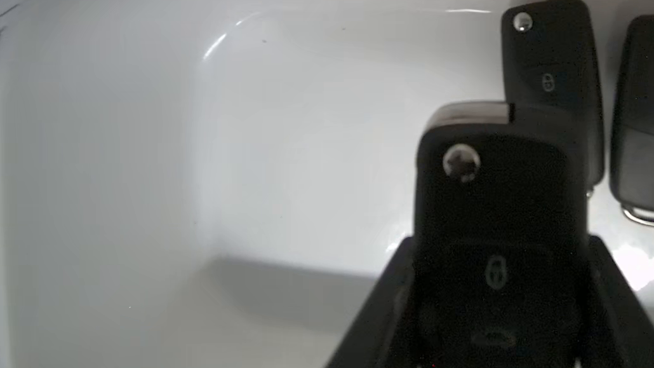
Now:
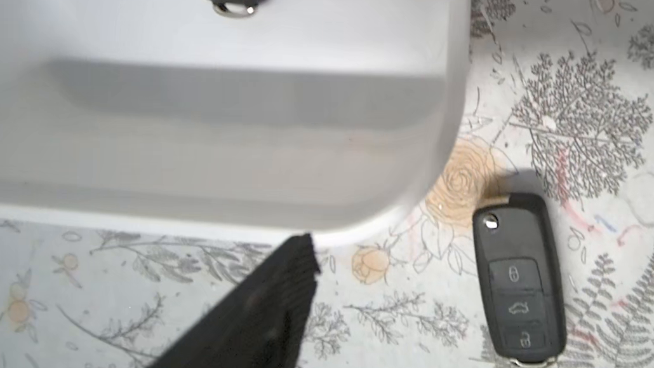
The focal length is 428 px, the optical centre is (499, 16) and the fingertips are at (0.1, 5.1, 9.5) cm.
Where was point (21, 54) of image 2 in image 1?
[183, 262]
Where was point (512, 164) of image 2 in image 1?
out of view
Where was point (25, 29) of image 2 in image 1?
[185, 232]
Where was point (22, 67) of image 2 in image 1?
[184, 276]
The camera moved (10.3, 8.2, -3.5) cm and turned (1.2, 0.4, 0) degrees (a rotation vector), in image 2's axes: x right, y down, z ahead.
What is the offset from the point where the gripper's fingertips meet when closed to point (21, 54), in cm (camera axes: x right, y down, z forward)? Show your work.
Same point in image 1: (183, 262)
Lens distortion: small
Without the rotation = (183, 262) rotated by (-1.2, -0.4, 0) degrees = (174, 275)
Disparity in y = 275 - 54 = 221 px
Pixels from centre = 275 - 16 = 259 px
Depth = (focal length * move down - pixels from centre * move ahead) / disparity = (428 * 8.2 - 259 * (-3.5)) / 221 = (3509.6 - (-906.5)) / 221 = 4416.1 / 221 = 20.0 cm
Right of the camera = (x - centre x) * depth / focal length = (21 - 499) * 20.0 / 428 = -22.3 cm
Down from the camera = (y - centre y) * depth / focal length = (54 - 16) * 20.0 / 428 = 1.8 cm
From the fingertips = (right, down, depth) - fingertips = (-22.3, 1.8, 20.0) - (0.1, 5.1, 9.5) = (-22.4, -3.3, 10.5) cm
Would closing now pinch that exact spot? no
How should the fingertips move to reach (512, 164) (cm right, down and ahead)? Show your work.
Same point in image 1: out of view, so can't triangulate
Depth ≈ 19.4 cm
Right of the camera ≈ 0.6 cm
Down from the camera ≈ 6.3 cm
From the fingertips = (right, down, depth) - fingertips = (0.6, 6.3, 19.4) - (0.1, 5.1, 9.5) = (0.5, 1.2, 9.9) cm
Would closing now pinch that exact spot? no
